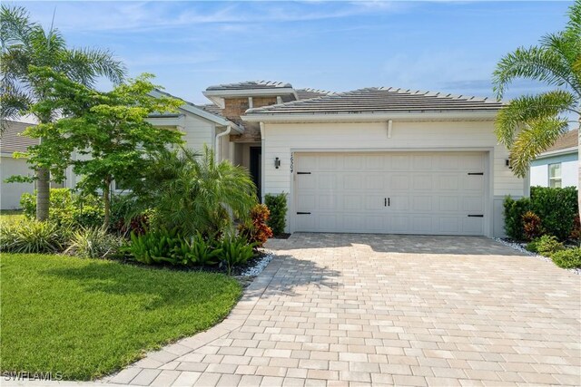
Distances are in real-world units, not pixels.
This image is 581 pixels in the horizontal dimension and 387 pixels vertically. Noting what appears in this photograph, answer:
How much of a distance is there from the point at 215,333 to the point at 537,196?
9.91m

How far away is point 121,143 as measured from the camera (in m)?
7.96

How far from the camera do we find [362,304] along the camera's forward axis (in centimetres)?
521

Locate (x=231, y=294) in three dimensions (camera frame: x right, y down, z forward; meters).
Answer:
(-0.86, 1.49, 5.50)

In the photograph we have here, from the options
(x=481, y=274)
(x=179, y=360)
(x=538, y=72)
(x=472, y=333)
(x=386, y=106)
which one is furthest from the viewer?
(x=386, y=106)

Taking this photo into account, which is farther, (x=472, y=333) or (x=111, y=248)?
(x=111, y=248)

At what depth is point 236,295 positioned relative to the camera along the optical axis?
18.0ft

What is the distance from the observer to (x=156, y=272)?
657cm

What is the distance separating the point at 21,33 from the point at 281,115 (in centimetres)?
681

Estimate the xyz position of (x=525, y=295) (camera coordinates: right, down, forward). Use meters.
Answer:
(3.57, 1.56, 5.66)

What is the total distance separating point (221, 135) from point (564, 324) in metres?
9.93

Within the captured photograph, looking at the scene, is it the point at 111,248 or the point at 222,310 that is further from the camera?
the point at 111,248

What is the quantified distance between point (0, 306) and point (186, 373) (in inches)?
121

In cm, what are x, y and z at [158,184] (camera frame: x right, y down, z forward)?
(-264, -18, 743)

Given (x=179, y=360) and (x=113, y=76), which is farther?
(x=113, y=76)

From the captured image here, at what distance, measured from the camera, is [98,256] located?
775 centimetres

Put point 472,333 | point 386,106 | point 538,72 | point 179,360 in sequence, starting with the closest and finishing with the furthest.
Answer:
point 179,360 < point 472,333 < point 538,72 < point 386,106

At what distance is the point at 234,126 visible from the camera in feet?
41.0

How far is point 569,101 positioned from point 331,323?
7.76m

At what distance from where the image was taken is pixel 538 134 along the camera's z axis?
8.51 m

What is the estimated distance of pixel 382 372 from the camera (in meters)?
3.37

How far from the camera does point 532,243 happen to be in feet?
30.2

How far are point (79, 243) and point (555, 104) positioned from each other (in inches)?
431
